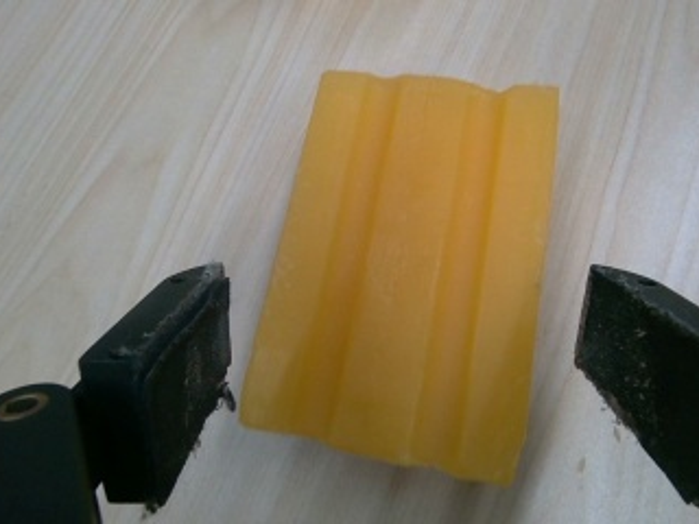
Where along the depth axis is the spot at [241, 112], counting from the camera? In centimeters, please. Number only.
18.4

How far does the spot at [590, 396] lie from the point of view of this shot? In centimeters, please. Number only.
13.6

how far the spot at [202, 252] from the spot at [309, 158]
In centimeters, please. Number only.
6.0

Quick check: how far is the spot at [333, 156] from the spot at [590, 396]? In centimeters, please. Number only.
10.2

